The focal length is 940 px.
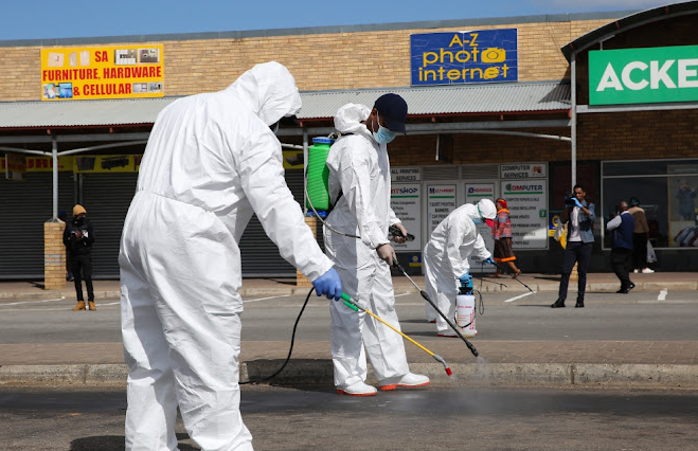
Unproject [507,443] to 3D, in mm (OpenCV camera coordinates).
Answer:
(889, 1218, 5245)

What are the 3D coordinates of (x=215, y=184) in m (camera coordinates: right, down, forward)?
(-0.65, -0.20, 4.57)

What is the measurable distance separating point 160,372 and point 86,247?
12.6 meters

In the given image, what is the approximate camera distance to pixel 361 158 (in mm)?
7043

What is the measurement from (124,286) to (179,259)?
16.8 inches

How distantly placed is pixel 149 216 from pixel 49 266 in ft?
61.8

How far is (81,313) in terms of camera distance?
1609 centimetres

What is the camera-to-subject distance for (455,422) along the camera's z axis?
19.4 ft

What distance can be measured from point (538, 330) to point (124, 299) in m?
7.72

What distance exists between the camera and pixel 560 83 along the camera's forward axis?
23735 mm

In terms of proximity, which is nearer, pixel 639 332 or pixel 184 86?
pixel 639 332

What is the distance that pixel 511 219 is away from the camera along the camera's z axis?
23.9 m

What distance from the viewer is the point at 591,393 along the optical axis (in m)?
7.09

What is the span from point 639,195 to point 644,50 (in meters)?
4.40

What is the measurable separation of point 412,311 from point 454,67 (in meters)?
11.3

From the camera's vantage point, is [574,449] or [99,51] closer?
[574,449]

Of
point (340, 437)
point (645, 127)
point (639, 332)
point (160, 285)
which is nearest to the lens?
point (160, 285)

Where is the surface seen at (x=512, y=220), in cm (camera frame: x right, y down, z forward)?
(416, -12, 2394)

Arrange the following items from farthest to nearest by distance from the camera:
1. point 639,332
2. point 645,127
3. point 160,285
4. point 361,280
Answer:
point 645,127, point 639,332, point 361,280, point 160,285

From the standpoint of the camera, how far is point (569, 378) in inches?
296

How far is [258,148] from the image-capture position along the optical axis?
4544 millimetres

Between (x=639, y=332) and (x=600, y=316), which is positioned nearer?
(x=639, y=332)

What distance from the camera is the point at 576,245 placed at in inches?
565
